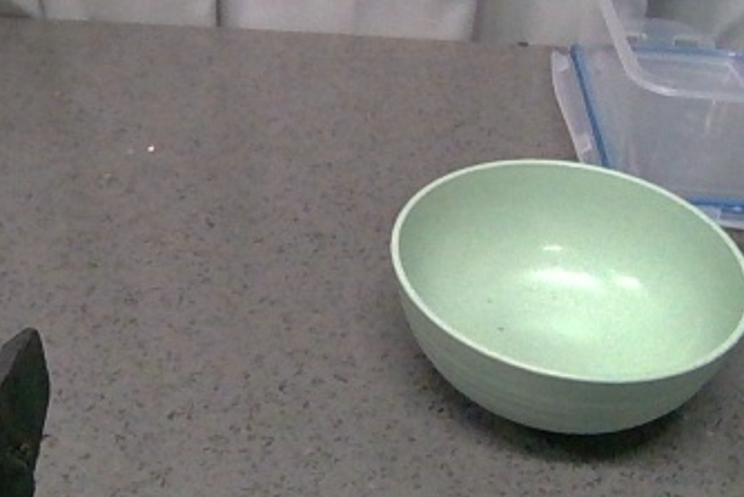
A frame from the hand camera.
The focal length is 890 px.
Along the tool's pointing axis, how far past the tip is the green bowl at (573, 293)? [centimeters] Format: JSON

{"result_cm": 23.7}

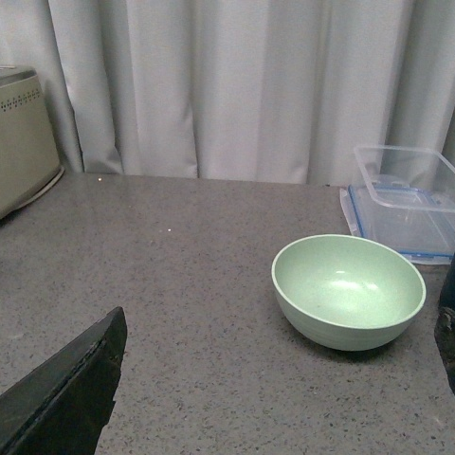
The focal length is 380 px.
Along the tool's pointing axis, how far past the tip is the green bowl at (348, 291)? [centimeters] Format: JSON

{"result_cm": 23.7}

